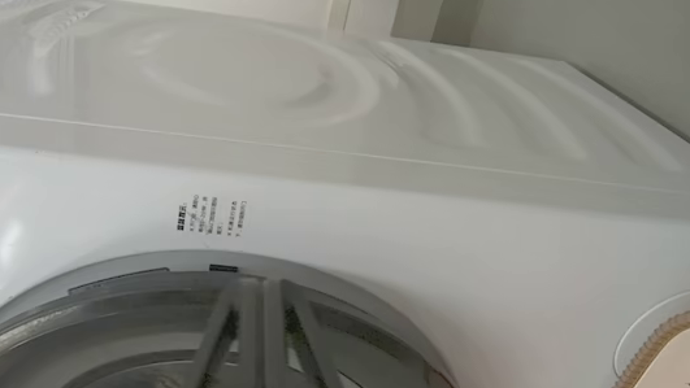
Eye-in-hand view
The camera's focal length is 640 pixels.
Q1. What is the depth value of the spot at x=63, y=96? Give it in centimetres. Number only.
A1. 48.2

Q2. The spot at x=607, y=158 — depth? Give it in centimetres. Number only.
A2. 59.9

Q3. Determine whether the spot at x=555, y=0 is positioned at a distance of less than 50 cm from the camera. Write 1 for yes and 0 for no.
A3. 0

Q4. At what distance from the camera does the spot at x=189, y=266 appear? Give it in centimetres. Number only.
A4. 43.9

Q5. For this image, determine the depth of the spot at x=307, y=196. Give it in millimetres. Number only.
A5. 446

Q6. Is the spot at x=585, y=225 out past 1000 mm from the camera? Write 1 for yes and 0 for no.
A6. 0

